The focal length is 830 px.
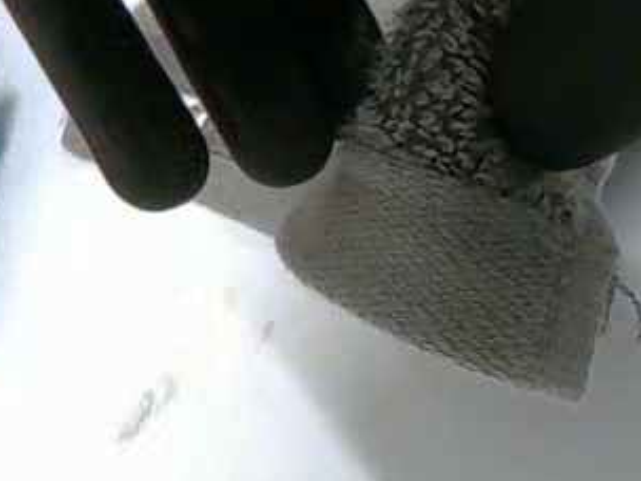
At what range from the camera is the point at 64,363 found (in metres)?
0.311

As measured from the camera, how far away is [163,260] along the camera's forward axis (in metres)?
0.307

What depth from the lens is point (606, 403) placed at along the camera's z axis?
0.615 ft

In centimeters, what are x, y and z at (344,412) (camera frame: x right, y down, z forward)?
(0.7, 4.6, 22.5)

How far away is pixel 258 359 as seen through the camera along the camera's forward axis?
25.3 centimetres

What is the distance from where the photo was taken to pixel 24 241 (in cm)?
37.4

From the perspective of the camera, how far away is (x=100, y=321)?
1.017 feet

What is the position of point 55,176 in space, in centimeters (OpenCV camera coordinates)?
(-12.1, -3.0, 38.8)

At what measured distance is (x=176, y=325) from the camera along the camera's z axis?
0.932ft

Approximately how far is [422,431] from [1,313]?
0.217 m

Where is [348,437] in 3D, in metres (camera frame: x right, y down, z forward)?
(0.008, 0.051, 0.220)

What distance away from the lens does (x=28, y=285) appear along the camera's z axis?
0.353 meters

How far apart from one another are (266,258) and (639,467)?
0.450 ft

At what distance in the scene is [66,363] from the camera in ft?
1.019
